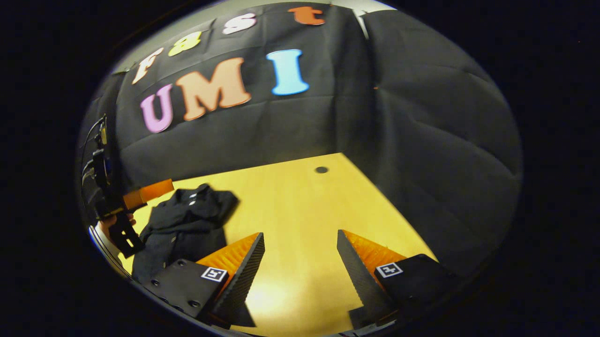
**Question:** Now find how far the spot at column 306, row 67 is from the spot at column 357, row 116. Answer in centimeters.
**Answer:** My estimate is 39.5 cm.

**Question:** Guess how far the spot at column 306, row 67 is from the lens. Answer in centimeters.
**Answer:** 53.4 cm, roughly.

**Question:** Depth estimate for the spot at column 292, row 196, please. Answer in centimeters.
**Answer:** Its depth is about 48.2 cm.

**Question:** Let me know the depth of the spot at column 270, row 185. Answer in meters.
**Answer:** I'd say 0.555 m.

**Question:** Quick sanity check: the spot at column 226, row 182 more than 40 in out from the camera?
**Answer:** nope

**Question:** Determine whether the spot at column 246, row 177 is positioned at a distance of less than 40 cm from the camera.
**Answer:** nope

